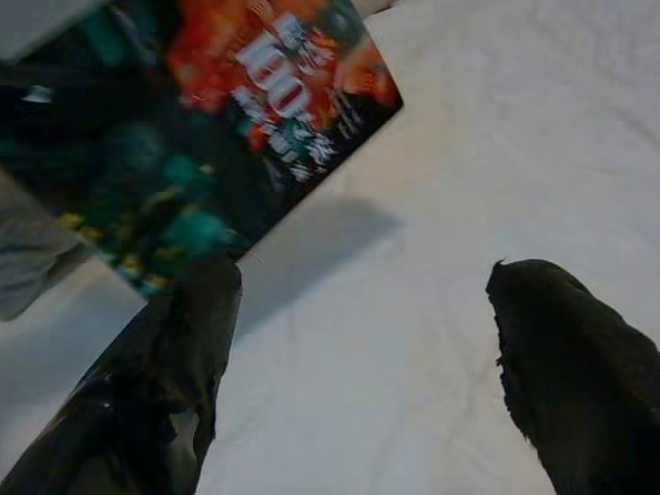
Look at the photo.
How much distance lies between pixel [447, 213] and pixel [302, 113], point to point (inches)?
6.4 inches
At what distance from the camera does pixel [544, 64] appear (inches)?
21.9 inches
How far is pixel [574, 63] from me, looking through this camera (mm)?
551 millimeters
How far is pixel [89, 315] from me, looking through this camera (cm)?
32.5 centimeters
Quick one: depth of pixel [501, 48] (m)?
0.601 meters
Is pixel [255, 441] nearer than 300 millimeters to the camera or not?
Yes
